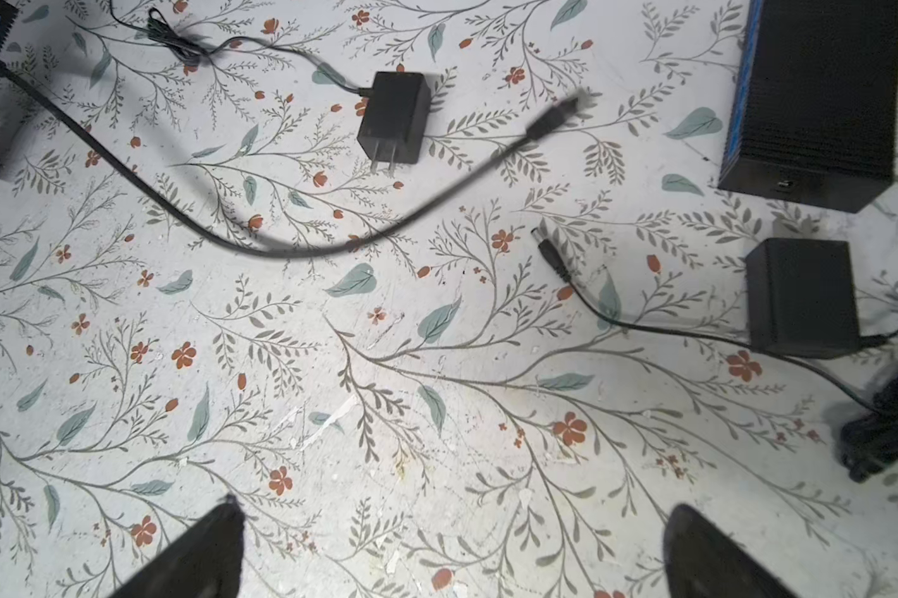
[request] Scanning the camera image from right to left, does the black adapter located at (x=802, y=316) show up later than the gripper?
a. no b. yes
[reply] a.
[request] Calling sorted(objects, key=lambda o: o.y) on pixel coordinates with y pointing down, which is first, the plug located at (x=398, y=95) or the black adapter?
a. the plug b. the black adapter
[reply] a.
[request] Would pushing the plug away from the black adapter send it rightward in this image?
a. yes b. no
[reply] b.
